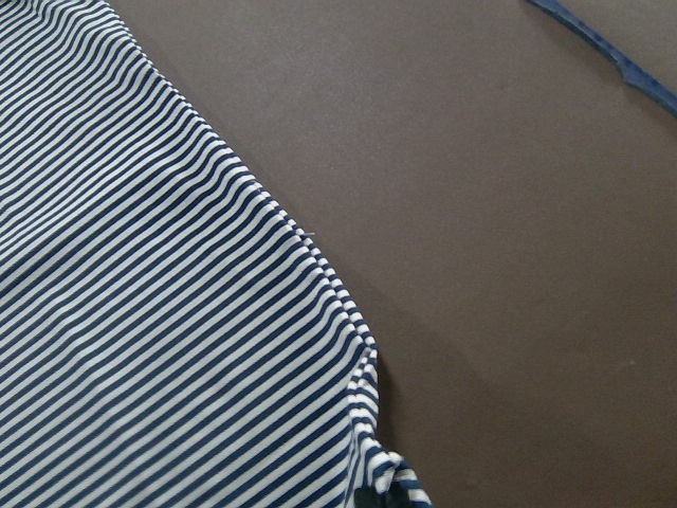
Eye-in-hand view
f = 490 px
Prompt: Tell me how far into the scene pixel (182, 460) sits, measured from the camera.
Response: around 8.1 in

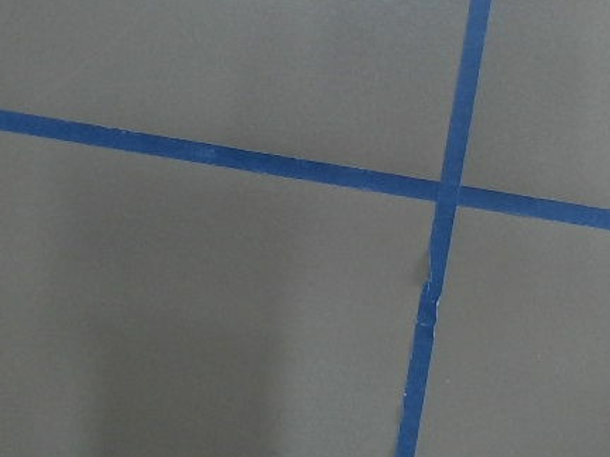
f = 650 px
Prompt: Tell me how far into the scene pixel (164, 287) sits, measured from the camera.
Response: around 12.9 in

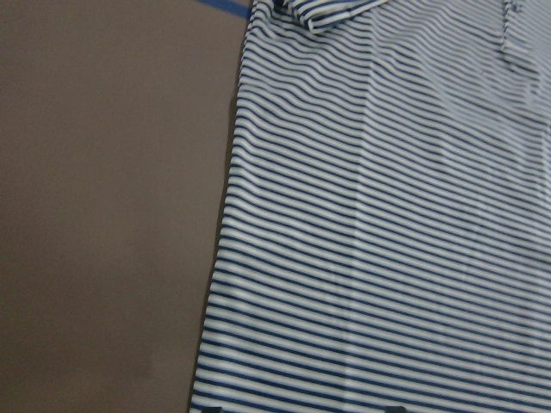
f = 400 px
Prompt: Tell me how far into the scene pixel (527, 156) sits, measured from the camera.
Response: around 12.6 in

